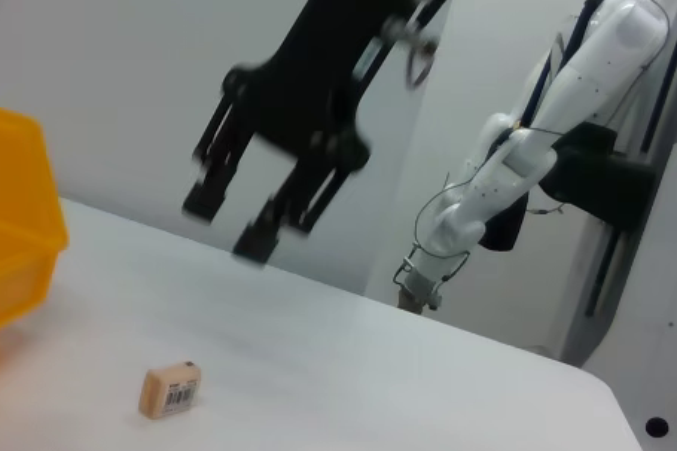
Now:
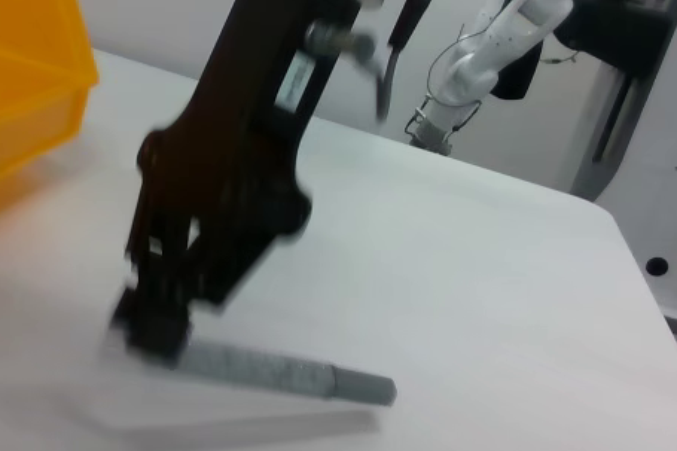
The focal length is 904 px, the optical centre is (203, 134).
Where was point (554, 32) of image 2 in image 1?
[539, 183]
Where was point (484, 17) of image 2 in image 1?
[469, 166]
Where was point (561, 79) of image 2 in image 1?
[549, 230]
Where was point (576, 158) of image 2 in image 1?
[568, 312]
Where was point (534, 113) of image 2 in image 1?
[524, 265]
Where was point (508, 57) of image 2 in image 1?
[494, 208]
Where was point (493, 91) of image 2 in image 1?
[481, 242]
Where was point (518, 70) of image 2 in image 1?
[505, 221]
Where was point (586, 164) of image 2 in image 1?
[579, 318]
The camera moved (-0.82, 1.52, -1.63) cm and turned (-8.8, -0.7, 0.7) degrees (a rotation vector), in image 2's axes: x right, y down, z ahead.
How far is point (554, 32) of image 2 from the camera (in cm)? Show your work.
Same point in image 1: (539, 183)
Lens distortion: small
Corrected for the turn = (539, 183) rotated by (8.8, 0.7, -0.7) degrees = (553, 39)
Shift in y = 39 - 32 = 7 px, too small to triangulate
Depth by eye ≈ 194.1 cm
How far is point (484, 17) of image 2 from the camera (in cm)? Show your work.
Same point in image 1: (469, 166)
Lens distortion: small
Corrected for the turn = (469, 166) rotated by (8.8, 0.7, -0.7) degrees = (482, 23)
Shift in y = 23 - 17 = 6 px, too small to triangulate
Depth by eye ≈ 205.6 cm
